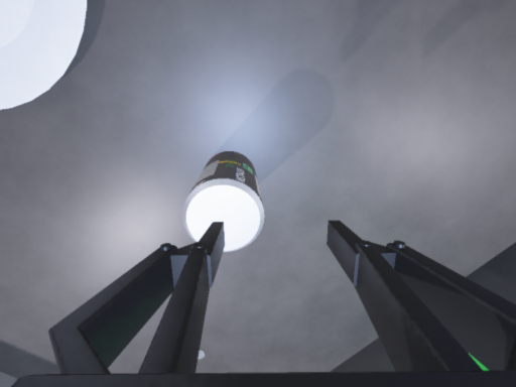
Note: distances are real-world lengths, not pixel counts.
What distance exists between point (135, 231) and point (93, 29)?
232 millimetres

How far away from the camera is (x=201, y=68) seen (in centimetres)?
25.4

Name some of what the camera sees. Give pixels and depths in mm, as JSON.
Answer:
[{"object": "can", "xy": [226, 201], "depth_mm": 180}]

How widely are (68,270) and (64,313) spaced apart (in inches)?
3.33

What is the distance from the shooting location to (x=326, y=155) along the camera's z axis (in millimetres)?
298

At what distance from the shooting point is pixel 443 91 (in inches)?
11.04

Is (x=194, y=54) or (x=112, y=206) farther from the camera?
(x=112, y=206)

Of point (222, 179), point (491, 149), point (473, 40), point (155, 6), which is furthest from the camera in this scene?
point (491, 149)

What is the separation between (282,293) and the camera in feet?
1.23

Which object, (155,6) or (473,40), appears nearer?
(155,6)

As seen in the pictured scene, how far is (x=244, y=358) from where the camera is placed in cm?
42.3

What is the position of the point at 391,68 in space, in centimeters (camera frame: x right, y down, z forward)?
(15.3, -14.4, 26.7)

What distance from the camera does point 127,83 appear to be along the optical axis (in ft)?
0.84

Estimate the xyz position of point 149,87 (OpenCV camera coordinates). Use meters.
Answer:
(-0.119, -0.117, 0.257)

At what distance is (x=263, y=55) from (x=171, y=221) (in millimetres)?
233

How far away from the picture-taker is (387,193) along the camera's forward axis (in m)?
0.32

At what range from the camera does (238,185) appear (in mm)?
178

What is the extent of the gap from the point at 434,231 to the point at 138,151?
431 mm
